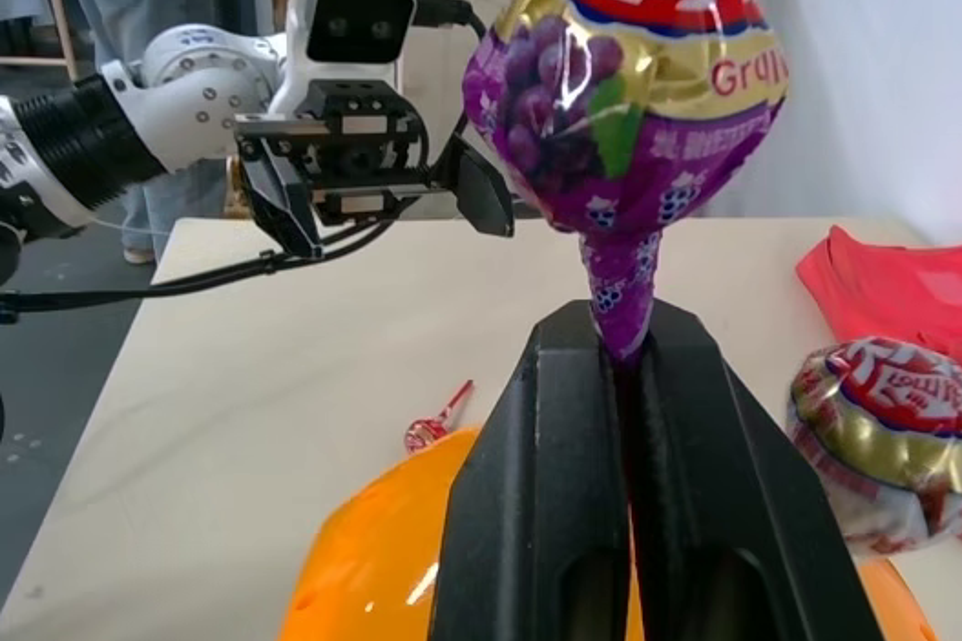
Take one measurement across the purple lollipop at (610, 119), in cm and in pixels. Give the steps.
Real size ≈ 2.9 cm
Edges: (480, 41), (721, 186)
Size in the image = √((721 − 480)² + (186 − 41)²) = 281 px
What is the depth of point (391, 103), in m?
0.309
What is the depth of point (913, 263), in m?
0.688
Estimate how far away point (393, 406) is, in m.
0.465
